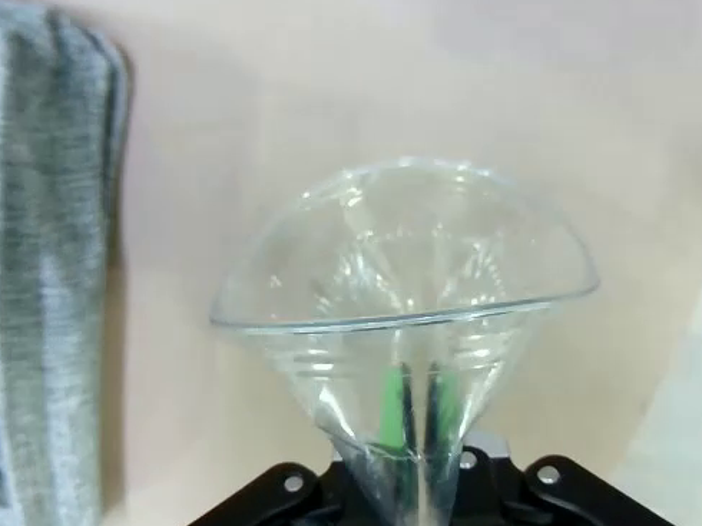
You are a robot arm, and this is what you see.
more distant of the spot at pixel (380, 42) / the spot at pixel (248, 522)	the spot at pixel (380, 42)
more distant of the spot at pixel (611, 129) / the spot at pixel (168, 159)	the spot at pixel (168, 159)
more distant of the spot at pixel (585, 26) / the spot at pixel (622, 353)	the spot at pixel (622, 353)
estimated depth of the spot at pixel (472, 123)	0.18 m
the spot at pixel (472, 123) / the spot at pixel (248, 522) distance	0.15 m
measured distance the spot at pixel (622, 353) to the spot at pixel (585, 26)	0.13 m
distance between the spot at pixel (611, 129) and the spot at pixel (380, 42)	0.09 m
